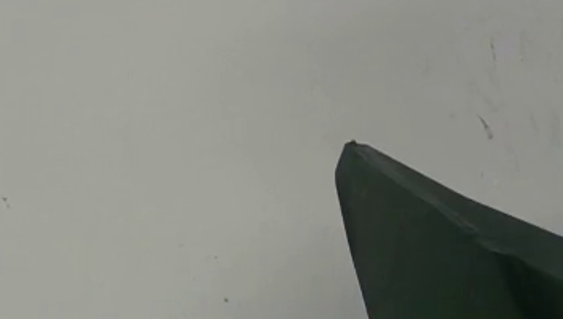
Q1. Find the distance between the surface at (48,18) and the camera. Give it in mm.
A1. The depth is 515mm.

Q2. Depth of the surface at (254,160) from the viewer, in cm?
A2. Around 42.1cm.

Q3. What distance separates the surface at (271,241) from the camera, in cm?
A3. That's 40.3cm.

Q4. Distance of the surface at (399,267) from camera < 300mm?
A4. Yes.

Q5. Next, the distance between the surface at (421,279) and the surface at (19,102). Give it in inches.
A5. 17.7in

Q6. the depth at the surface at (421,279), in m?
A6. The depth is 0.115m.

